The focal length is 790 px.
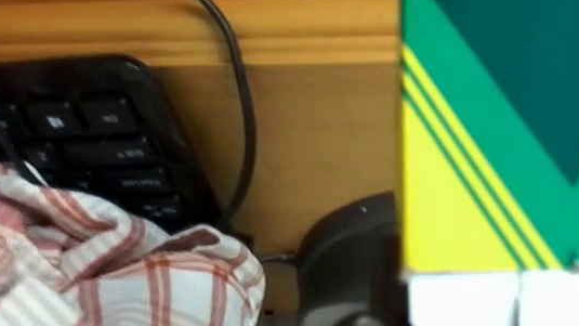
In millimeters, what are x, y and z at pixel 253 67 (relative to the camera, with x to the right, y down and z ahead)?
(-14, -38, 327)

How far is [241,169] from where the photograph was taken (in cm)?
34.3

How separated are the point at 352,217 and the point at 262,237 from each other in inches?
2.16

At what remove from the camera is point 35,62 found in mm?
328

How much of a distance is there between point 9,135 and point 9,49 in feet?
0.116

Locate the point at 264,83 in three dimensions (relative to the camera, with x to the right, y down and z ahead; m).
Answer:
(-0.009, -0.032, 0.332)

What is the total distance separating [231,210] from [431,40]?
22.2 centimetres

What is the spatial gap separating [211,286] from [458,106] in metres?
0.221

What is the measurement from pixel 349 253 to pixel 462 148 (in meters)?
0.246

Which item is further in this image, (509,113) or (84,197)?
(84,197)

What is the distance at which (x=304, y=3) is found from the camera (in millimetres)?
322

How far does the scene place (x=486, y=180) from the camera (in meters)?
0.131

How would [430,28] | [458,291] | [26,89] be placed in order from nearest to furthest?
1. [458,291]
2. [430,28]
3. [26,89]

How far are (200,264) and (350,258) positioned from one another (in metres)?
0.073

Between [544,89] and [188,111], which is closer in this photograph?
[544,89]

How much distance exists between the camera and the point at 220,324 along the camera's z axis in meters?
0.337

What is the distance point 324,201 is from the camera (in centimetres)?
38.6

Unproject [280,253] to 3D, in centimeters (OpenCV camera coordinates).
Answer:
(-0.4, 4.8, 42.1)

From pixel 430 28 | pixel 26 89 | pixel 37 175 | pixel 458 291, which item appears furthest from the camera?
pixel 37 175

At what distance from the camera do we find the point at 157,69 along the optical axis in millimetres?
336

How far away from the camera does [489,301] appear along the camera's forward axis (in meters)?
0.123

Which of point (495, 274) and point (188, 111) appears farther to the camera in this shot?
point (188, 111)

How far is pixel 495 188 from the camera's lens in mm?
130
